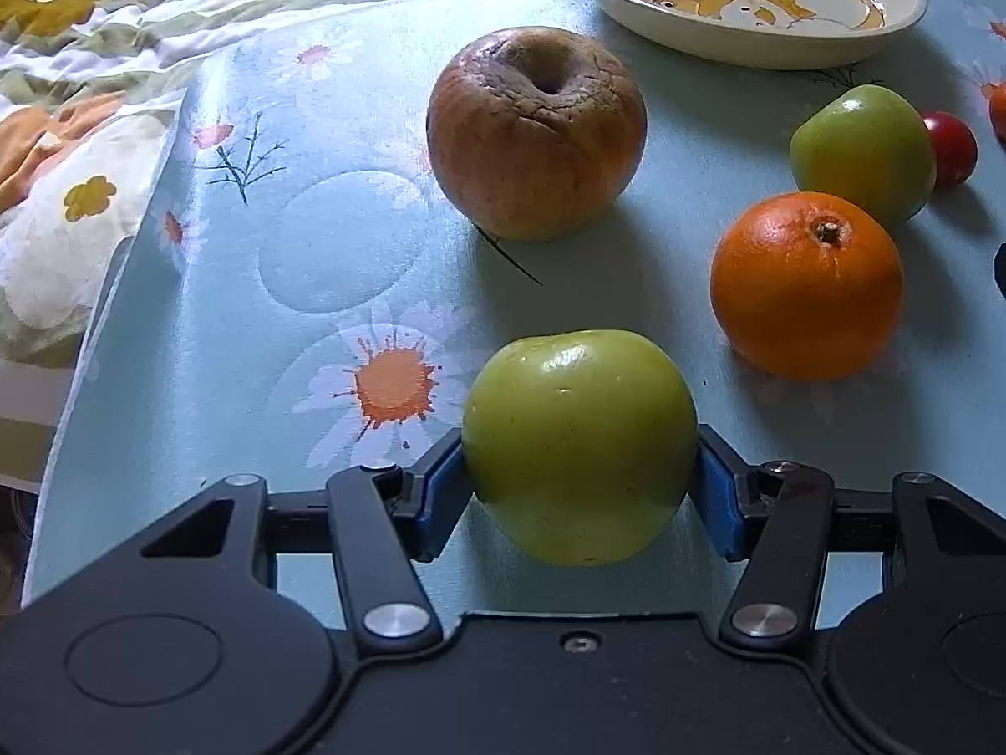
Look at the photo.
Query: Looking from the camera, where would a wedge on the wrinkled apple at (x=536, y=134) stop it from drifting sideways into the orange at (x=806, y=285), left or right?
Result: right
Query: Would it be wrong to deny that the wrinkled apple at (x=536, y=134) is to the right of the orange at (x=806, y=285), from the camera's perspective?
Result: no
